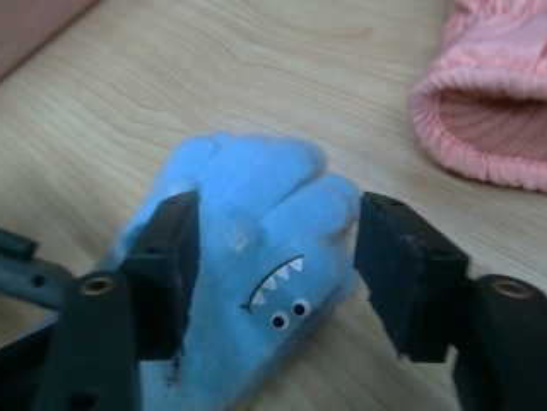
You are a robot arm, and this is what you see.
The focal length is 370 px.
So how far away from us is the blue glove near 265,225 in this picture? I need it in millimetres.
approximately 129 mm
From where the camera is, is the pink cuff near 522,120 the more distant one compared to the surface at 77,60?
nope
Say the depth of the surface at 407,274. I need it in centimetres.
approximately 7.5 cm
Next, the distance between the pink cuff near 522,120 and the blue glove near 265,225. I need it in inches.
approximately 3.4 in
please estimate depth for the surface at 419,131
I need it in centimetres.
approximately 13.3 cm
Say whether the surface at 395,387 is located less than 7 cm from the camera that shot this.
nope
